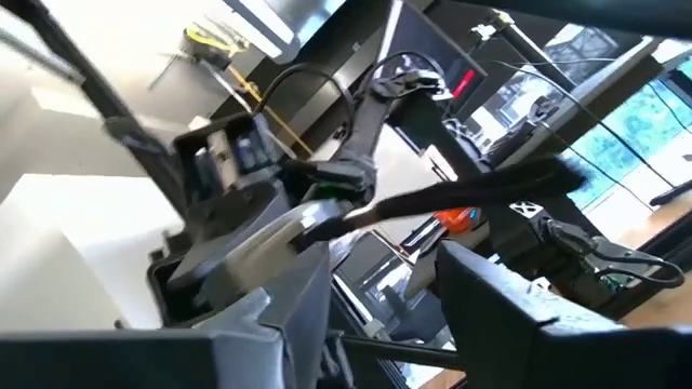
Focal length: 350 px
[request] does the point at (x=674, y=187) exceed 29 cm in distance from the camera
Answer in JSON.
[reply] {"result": true}
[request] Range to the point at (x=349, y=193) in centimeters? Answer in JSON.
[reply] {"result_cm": 32.2}
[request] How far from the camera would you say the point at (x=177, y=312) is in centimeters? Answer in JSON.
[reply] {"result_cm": 22.0}
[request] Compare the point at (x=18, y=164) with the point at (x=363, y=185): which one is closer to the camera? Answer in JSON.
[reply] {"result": "point at (x=363, y=185)"}
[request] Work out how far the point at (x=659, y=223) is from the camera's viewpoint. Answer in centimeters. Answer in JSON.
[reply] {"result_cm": 51.6}
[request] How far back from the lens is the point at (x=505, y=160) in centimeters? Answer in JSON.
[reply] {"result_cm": 80.1}
